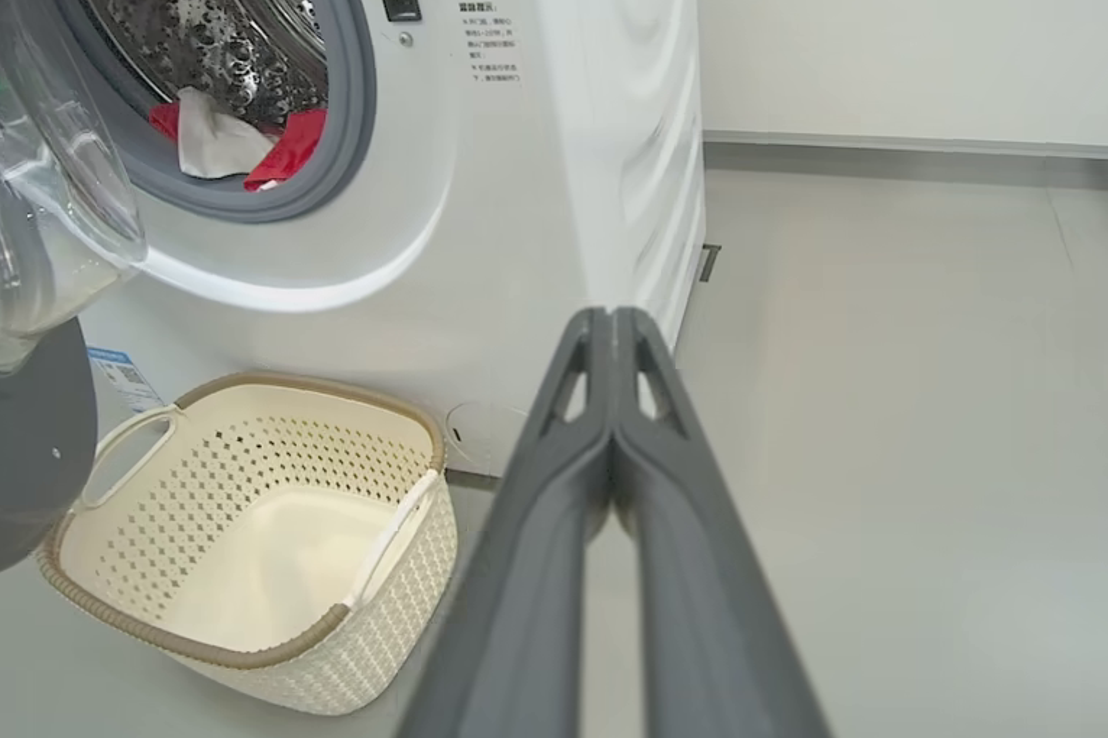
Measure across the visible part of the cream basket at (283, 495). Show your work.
Physical span ~ 25.0 cm
Opposite edges: (191, 668), (343, 385)
Span in pixels = sqrt((343 - 191)**2 + (668 - 385)**2) = 321 px
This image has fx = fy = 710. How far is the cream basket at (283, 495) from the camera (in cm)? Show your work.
Distance = focal length * physical span / span in pixels = 710 * 25.0 / 321 = 55.3 cm
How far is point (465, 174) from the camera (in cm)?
46.9
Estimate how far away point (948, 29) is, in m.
0.867
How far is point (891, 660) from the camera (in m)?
0.533
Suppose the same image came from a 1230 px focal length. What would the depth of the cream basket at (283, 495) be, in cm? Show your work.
Distance = focal length * physical span / span in pixels = 1230 * 25.0 / 321 = 95.8 cm
